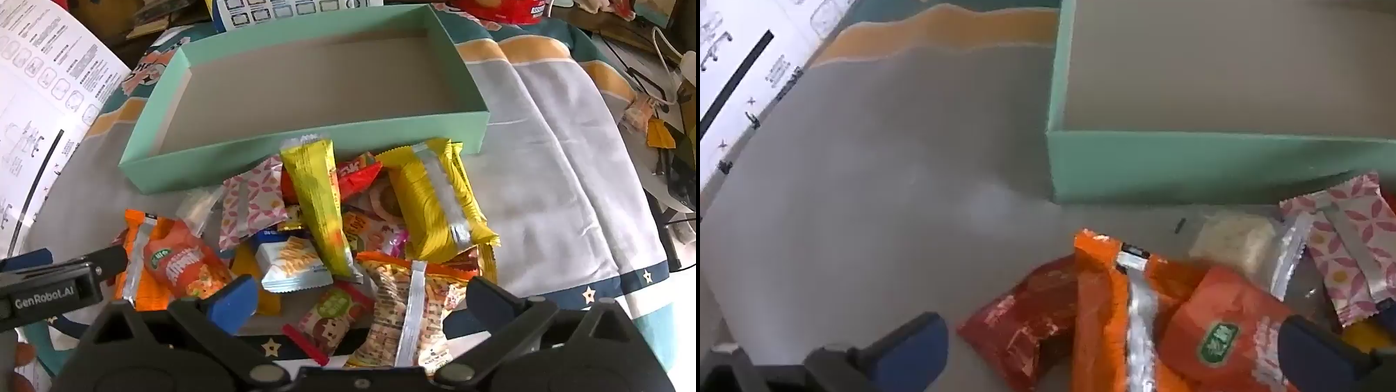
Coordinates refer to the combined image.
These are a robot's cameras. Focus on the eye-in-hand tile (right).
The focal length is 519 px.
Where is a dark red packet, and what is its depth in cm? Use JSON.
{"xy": [1027, 331], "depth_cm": 22.9}
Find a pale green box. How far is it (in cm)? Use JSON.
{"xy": [1307, 171], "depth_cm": 27.5}
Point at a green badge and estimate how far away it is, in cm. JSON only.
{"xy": [1218, 344], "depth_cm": 20.6}
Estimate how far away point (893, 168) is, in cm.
31.3
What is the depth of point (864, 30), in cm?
41.6
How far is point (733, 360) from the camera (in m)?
0.073
